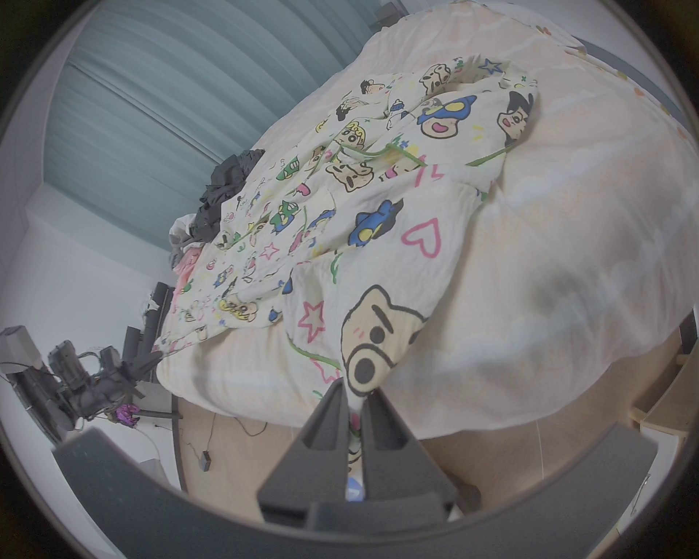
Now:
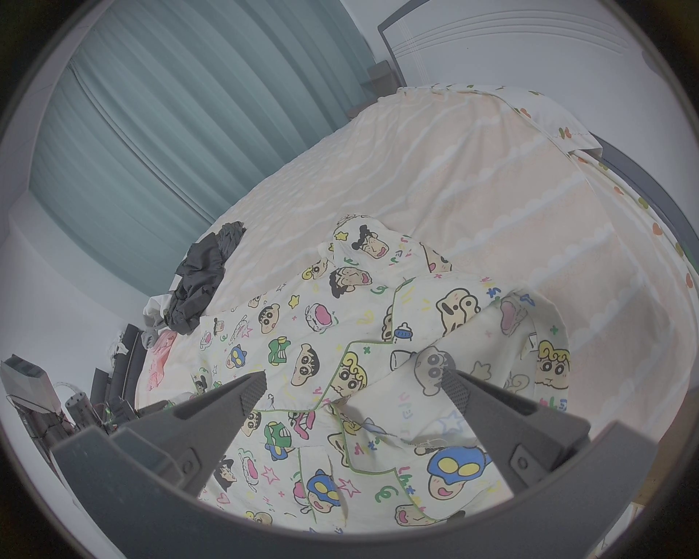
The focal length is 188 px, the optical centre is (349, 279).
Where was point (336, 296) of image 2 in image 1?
[342, 120]
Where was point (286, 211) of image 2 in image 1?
[302, 121]
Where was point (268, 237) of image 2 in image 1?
[286, 140]
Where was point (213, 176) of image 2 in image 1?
[229, 125]
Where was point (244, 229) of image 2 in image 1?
[263, 151]
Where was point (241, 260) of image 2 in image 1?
[261, 166]
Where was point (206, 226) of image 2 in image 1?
hidden
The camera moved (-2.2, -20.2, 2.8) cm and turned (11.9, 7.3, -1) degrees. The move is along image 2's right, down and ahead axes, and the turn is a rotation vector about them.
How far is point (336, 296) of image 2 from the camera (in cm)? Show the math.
Same point in image 1: (342, 120)
Lens distortion: too large to triangulate
Estimated depth: about 23.6 cm
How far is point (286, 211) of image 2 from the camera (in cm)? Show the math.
Same point in image 1: (302, 121)
Lens distortion: too large to triangulate
Estimated depth: about 53.0 cm
